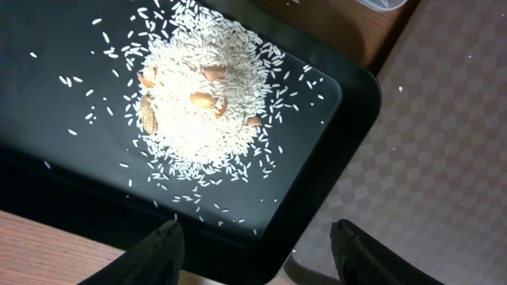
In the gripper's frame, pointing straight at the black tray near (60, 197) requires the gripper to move down.
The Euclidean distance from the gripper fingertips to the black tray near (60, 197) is 17.3 centimeters.
